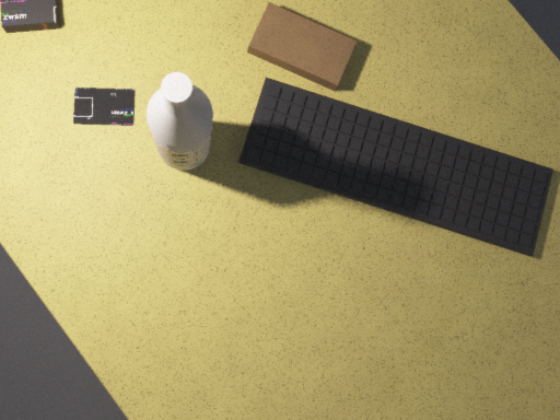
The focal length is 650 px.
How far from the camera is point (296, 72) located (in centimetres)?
93.6

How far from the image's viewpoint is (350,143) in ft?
3.047

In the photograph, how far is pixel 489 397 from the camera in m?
0.940

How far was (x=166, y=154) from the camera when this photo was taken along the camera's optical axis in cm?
81.0

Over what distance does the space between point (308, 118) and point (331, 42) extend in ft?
0.375

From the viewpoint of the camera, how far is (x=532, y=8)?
1.787 m

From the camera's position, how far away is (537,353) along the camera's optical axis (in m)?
0.954

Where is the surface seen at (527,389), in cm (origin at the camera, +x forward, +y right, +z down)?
(94.8, 33.9, 24.6)

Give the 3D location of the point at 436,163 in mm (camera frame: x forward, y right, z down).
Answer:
(945, 222, -67)

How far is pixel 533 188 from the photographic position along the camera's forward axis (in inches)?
37.64

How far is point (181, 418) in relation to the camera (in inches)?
34.87

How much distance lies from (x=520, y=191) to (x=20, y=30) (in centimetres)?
74.8

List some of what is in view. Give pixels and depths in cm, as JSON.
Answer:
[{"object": "bottle", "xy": [181, 121], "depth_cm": 68.7}, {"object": "card", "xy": [104, 106], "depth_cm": 90.5}, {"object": "keyboard", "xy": [397, 166], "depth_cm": 93.7}]
